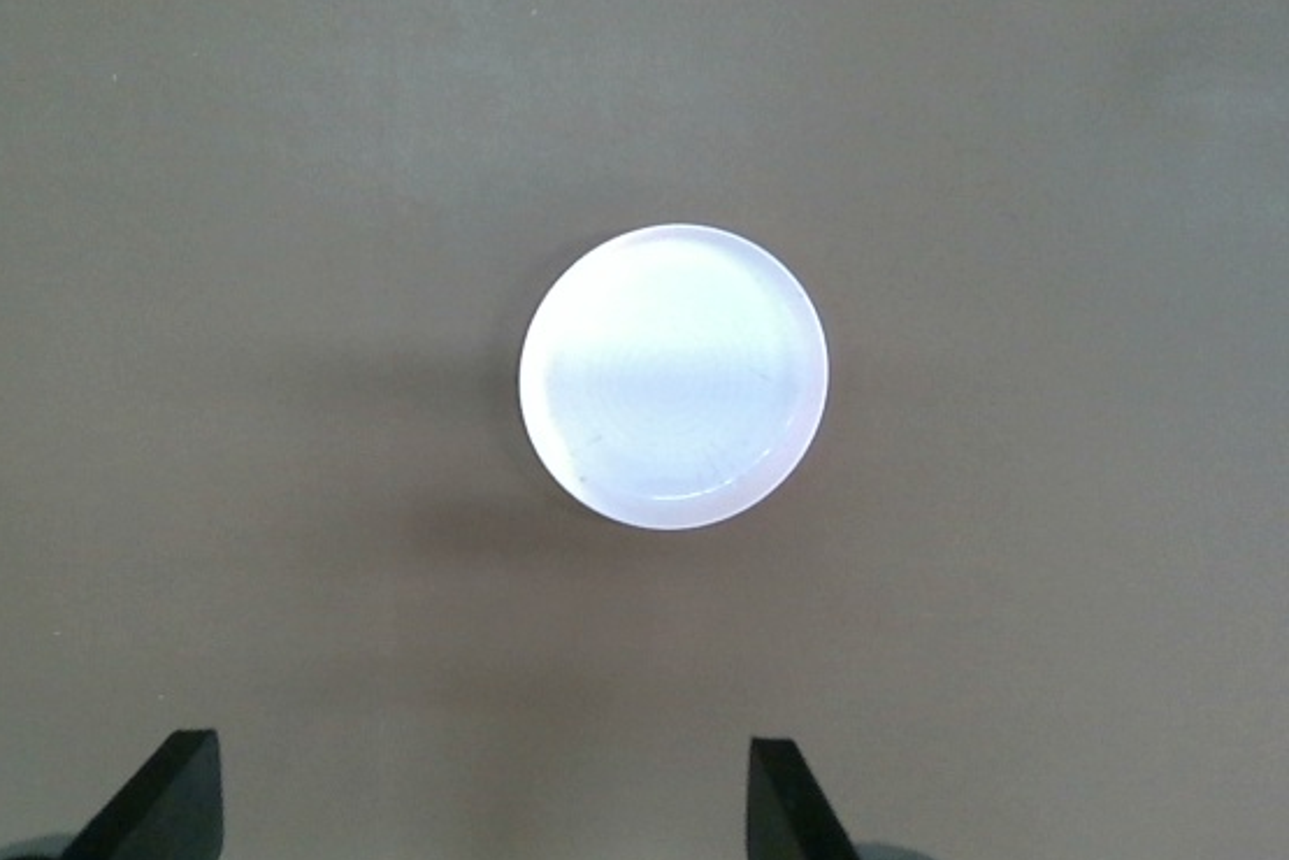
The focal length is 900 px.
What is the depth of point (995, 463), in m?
0.573
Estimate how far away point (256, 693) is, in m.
0.595
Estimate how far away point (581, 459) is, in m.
0.562
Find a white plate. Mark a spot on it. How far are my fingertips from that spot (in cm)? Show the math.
Where the fingertips would meet: at (492, 759), depth ≈ 16.4 cm
White plate: at (672, 359), depth ≈ 55.2 cm
Forward = object depth - fingertip depth = 55.2 - 16.4 = 38.8 cm
Right of the fingertips ≈ 8.5 cm
Down from the fingertips ≈ -10.4 cm
Total distance = √(forward² + right² + down²) = √(38.8² + 8.5² + (-10.4)²) = 41.1 cm
